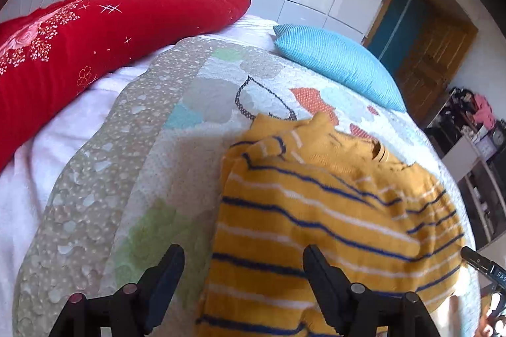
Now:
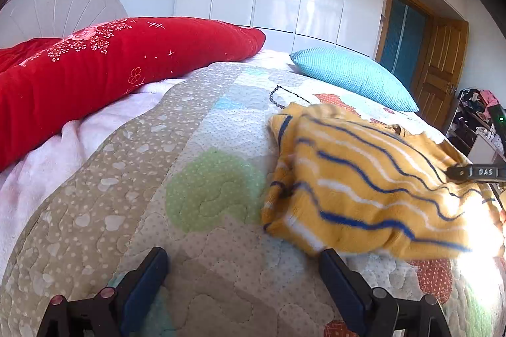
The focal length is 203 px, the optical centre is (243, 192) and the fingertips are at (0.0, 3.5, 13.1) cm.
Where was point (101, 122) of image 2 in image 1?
[50, 148]
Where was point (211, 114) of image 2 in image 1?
[160, 140]
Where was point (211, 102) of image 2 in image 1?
[163, 117]
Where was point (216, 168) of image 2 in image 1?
[159, 234]
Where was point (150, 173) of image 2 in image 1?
[99, 240]
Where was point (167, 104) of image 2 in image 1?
[114, 122]
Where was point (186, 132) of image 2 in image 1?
[130, 174]
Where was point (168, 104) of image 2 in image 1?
[116, 121]
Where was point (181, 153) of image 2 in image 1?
[125, 210]
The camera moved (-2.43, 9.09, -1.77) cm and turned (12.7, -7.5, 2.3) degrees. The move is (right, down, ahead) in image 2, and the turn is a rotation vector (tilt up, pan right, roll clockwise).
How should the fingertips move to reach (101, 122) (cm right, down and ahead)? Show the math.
Same point in image 1: (50, 148)
Lens distortion: too large to triangulate
Depth ≈ 21.9 cm
Right of the camera ≈ -19.8 cm
Down from the camera ≈ -9.8 cm
Offset = (right, down, depth) − fingertips = (-19.8, -9.8, 21.9) − (0.0, 3.5, 13.1) = (-19.8, -13.3, 8.8) cm
If I closed now, would that point be between the fingertips? no
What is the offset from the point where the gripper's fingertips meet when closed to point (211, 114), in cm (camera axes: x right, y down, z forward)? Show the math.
Same point in image 1: (160, 140)
Lens distortion: small
Corrected for the turn = (160, 140) rotated by (-12.7, 7.5, -2.3) degrees = (191, 190)
Parallax in y = 190 − 114 = 76 px
Pixels from centre = 190 − 192 = -2 px
Depth = (focal length × move down − pixels from centre × move ahead) ÷ parallax = (203 × 9.09 − (-2) × (-1.77)) ÷ 76 = (1845.27 − 3.54) ÷ 76 = 1841.73 ÷ 76 = 24.2 cm
Right of the camera ≈ -4.0 cm
Down from the camera ≈ -10.0 cm
Offset = (right, down, depth) − fingertips = (-4.0, -10.0, 24.2) − (0.0, 3.5, 13.1) = (-4.0, -13.5, 11.1) cm
If I closed now, would that point be between the fingertips? no
